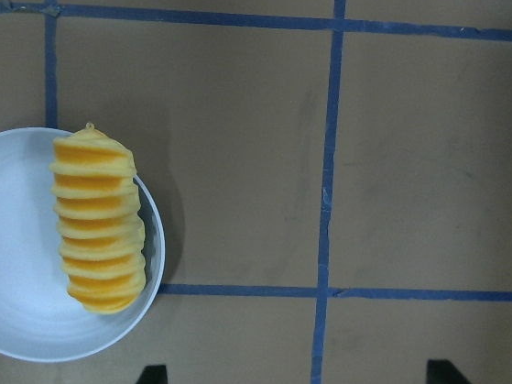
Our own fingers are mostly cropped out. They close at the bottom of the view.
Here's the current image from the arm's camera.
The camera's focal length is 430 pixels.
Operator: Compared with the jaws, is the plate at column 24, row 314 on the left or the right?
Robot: left
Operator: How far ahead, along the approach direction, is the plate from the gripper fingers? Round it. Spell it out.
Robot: twenty-two centimetres
